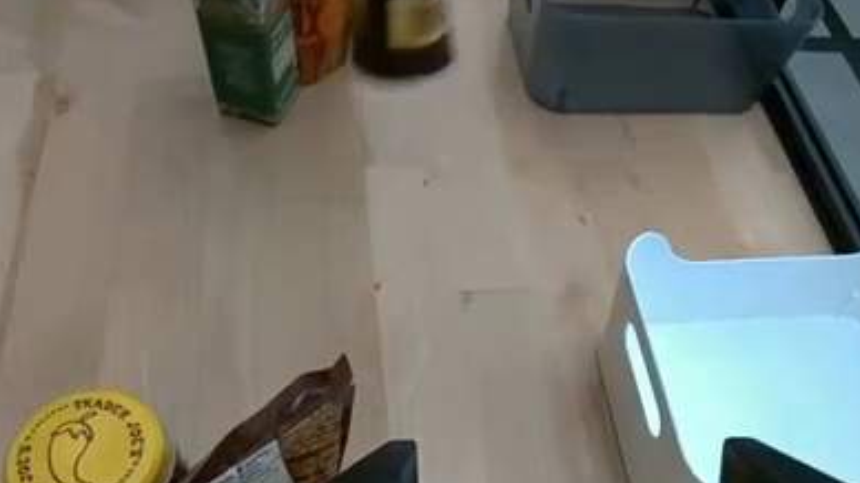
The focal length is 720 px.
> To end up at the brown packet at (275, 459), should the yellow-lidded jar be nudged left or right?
Right.
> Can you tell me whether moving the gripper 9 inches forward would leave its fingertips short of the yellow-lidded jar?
No.
